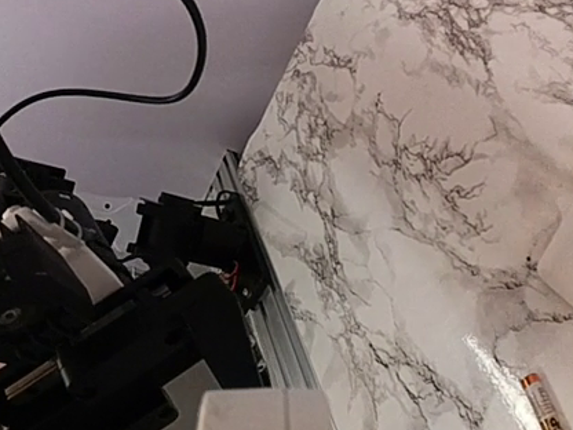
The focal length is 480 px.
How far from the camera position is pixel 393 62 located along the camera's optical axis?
43.0cm

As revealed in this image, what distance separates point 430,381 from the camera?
29.8 cm

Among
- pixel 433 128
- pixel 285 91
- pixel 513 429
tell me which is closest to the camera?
pixel 513 429

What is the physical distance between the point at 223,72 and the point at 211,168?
0.17 meters

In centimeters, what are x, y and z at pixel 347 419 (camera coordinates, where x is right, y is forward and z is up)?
(5.2, 35.7, -16.4)

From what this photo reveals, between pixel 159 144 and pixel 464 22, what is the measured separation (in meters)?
0.52

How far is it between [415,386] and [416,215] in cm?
12.8

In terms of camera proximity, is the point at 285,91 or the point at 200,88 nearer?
the point at 285,91

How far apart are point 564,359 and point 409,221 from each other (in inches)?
6.66

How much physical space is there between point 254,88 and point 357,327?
1.510ft

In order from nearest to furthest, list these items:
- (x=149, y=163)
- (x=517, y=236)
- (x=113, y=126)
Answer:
(x=517, y=236)
(x=113, y=126)
(x=149, y=163)

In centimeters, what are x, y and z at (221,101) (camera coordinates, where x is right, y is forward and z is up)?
(-10.0, 72.2, 17.8)

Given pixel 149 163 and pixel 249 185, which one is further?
pixel 149 163

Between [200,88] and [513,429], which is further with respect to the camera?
[200,88]

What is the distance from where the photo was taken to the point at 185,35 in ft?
2.14

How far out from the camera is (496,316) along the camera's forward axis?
26.8 centimetres

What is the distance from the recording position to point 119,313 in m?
0.16

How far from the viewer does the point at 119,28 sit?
24.37 inches

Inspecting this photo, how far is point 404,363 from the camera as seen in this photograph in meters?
0.32

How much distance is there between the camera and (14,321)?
4.47 inches

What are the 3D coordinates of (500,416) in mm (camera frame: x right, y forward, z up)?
(128, 242, -115)

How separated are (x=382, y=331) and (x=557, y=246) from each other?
0.16 m

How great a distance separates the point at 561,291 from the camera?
0.737 feet
